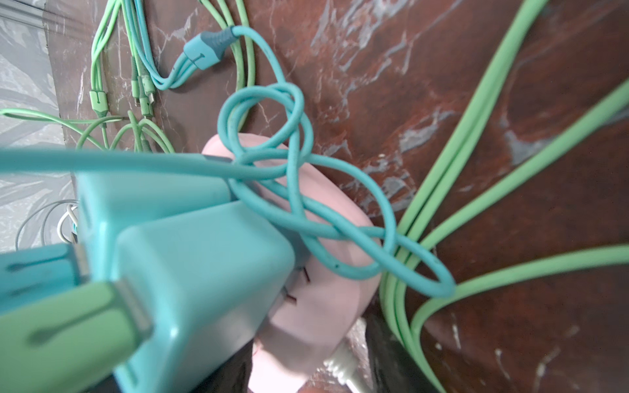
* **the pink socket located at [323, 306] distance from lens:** 7.9 centimeters
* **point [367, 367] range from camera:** 10.2 centimeters
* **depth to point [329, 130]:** 9.9 centimeters
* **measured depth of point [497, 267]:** 7.0 centimeters
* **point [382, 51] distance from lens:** 8.1 centimeters
